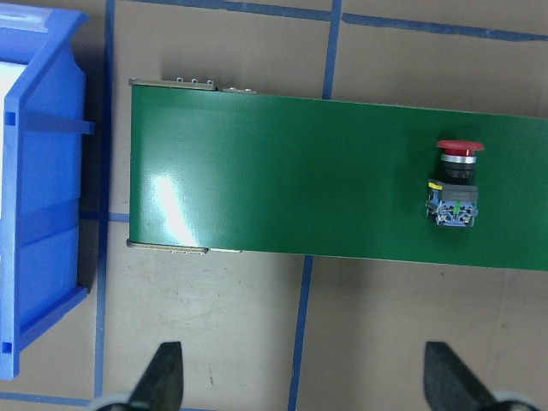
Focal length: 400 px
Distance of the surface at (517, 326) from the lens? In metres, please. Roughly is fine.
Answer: 0.48
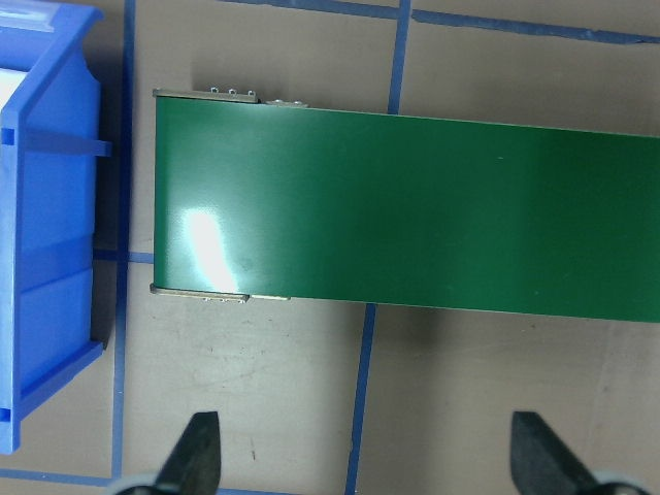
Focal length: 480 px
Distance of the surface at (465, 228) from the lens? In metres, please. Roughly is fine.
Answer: 0.38
